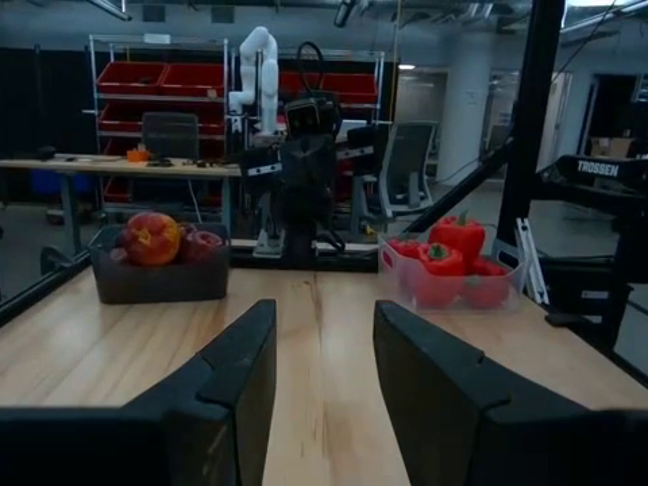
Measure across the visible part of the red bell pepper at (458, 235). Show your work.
Real size ≈ 7.3 cm
Edge pixels: (440, 220), (479, 254)
Apparent size = √((479 - 440)² + (254 - 220)²) = 52 px
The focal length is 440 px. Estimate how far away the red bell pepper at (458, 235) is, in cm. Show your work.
Distance = focal length · real size / apparent size = 440 · 7.3 / 52 = 61.8 cm
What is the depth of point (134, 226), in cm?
57.7
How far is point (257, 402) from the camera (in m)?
0.07
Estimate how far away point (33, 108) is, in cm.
365.8
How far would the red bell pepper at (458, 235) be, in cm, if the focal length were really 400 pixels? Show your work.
Distance = focal length · real size / apparent size = 400 · 7.3 / 52 = 56.2 cm
